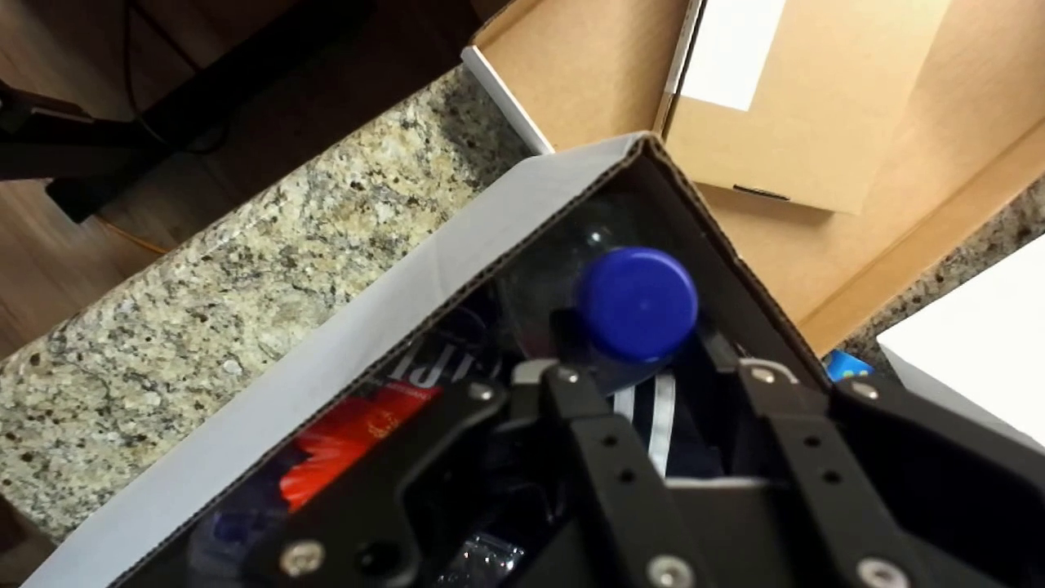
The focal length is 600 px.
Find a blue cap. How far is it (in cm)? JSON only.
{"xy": [637, 292], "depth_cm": 14.9}
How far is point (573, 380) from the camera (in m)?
0.13
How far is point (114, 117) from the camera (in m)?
1.13
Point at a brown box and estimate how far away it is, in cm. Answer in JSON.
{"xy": [567, 58], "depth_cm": 40.4}
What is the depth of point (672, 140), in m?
0.40
